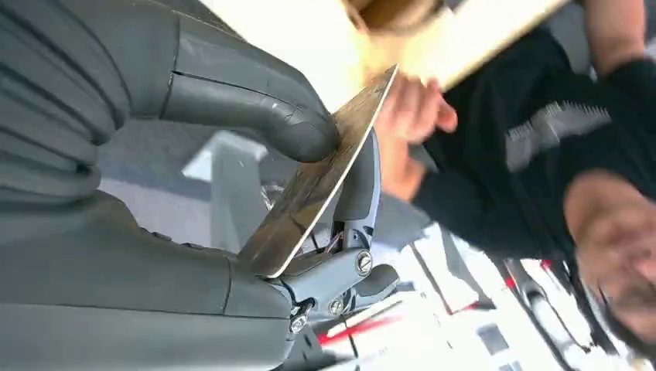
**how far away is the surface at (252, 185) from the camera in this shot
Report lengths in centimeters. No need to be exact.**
Depth: 157 centimeters.

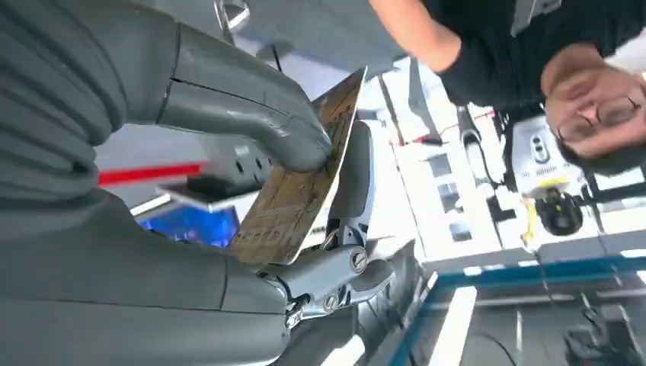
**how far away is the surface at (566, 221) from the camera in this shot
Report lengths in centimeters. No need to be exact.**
Depth: 148 centimeters.

